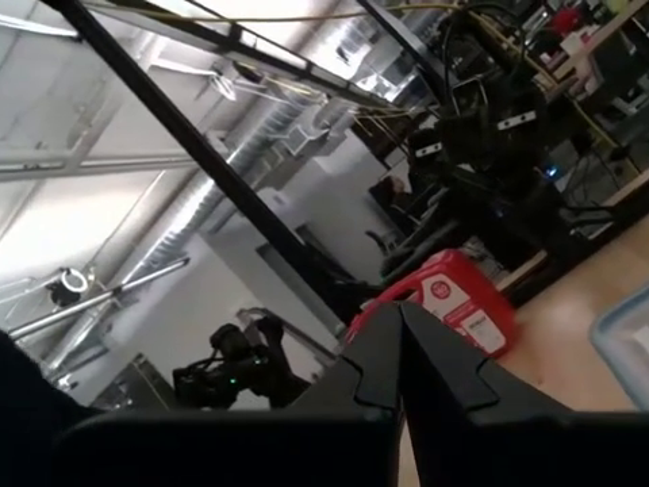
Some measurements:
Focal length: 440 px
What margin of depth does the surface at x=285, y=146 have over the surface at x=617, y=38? 2.68 meters
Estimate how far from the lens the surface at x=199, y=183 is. 5.04 meters
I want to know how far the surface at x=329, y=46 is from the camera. 4.84 meters
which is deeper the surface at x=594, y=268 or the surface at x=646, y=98 the surface at x=646, y=98
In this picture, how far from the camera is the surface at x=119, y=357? 5.20 meters
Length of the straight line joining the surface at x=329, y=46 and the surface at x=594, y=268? 4.79 meters
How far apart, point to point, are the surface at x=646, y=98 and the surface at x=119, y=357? 5.63 meters
